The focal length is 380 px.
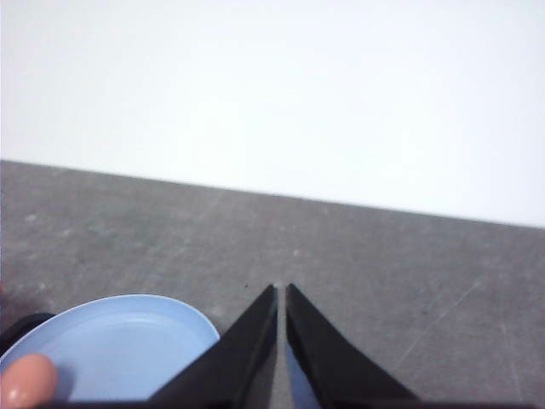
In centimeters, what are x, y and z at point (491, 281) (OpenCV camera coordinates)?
(30.0, 11.0, 54.8)

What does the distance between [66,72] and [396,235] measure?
659 millimetres

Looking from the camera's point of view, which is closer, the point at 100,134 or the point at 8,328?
the point at 8,328

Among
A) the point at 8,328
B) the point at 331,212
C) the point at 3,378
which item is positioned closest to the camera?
the point at 3,378

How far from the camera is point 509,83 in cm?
60.9

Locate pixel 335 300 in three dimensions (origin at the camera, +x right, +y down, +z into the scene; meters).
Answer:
(0.069, 0.122, 0.485)

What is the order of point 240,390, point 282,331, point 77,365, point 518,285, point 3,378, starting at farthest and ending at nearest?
point 518,285
point 77,365
point 3,378
point 282,331
point 240,390

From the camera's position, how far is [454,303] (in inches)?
19.54

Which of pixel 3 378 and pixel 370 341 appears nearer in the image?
pixel 3 378

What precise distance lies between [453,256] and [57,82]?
29.92 inches

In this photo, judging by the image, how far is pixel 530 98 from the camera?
24.13 inches

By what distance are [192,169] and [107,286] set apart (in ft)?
1.090

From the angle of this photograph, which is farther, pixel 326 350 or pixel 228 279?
pixel 228 279

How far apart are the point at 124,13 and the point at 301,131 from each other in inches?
14.01

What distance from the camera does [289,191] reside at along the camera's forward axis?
74.7 centimetres

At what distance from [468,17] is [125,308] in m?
0.613

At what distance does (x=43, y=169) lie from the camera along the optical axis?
2.547 ft

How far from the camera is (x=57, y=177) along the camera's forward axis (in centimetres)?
74.7

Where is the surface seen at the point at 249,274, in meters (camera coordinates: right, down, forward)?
(-0.040, 0.096, 0.519)

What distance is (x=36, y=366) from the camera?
1.040 feet

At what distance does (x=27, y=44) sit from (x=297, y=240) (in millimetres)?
604

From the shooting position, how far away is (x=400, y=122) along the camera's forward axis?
660 mm

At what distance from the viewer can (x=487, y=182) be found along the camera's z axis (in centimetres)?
68.2
